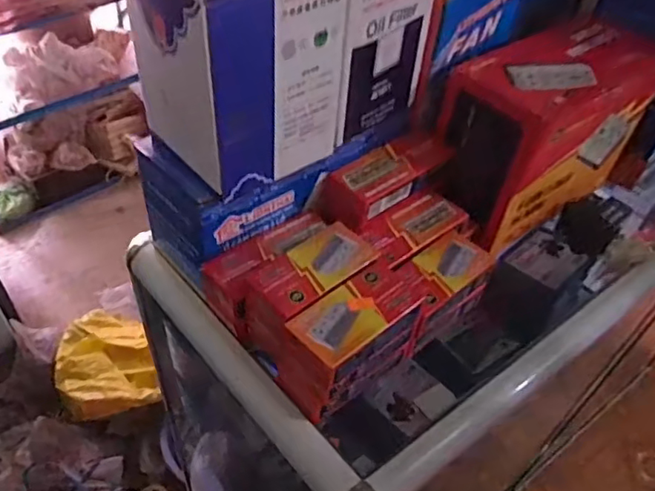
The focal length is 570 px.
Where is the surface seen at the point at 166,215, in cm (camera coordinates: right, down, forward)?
(-15.2, -2.8, 53.7)

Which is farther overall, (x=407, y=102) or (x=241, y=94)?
(x=407, y=102)

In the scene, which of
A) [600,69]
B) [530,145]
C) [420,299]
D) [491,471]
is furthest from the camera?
[491,471]

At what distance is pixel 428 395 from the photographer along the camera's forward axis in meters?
0.514

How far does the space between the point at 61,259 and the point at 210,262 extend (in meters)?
1.920

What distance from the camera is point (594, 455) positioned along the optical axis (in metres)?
1.772

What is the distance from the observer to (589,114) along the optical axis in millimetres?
561

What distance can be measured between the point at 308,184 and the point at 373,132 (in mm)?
87

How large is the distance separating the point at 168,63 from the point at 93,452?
134.6cm

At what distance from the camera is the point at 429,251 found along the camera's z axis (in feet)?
1.822

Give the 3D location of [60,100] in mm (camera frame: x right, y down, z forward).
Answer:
(-1086, -585, 2321)

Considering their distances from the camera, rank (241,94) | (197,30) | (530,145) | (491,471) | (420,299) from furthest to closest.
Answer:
(491,471)
(530,145)
(420,299)
(241,94)
(197,30)

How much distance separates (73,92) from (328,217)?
2.174m

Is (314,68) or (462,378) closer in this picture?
(314,68)

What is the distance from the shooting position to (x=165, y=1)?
0.399m

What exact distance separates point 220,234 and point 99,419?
1216 mm

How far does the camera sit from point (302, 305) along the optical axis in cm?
45.0

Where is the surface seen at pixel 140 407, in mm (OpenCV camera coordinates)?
(-509, 441, 1493)

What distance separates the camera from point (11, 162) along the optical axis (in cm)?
226.0

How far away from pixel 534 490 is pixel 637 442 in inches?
14.65

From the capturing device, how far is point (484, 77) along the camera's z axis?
0.579m

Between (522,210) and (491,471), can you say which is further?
(491,471)

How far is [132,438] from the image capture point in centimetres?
148.6
